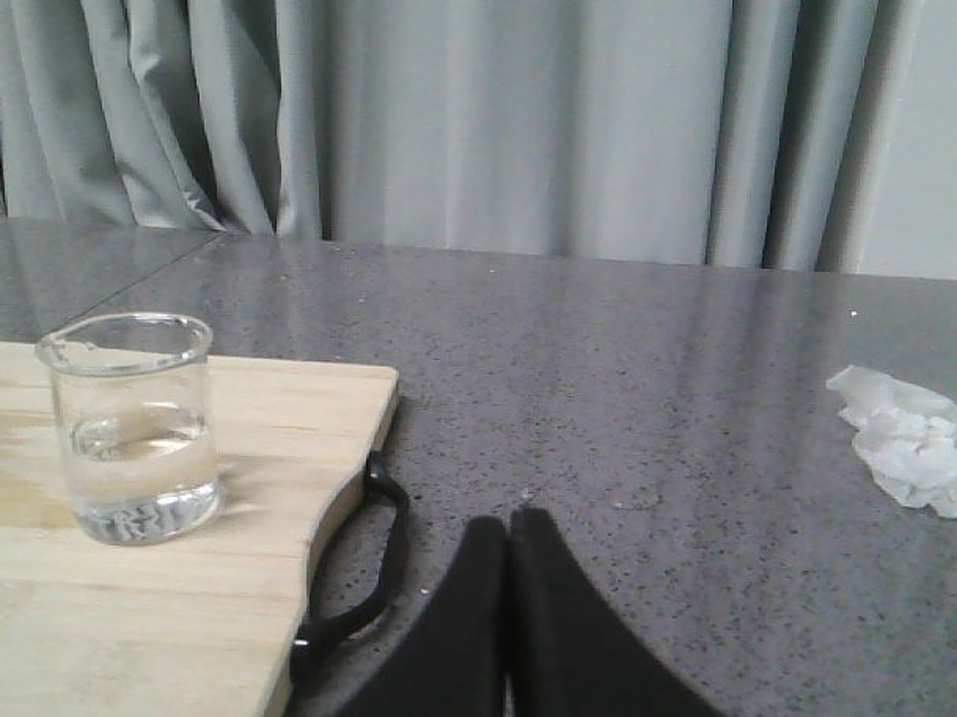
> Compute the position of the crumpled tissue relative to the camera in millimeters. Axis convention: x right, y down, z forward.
(180, 34, 340)
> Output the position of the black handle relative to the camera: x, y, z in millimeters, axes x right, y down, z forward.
(-38, 63, 255)
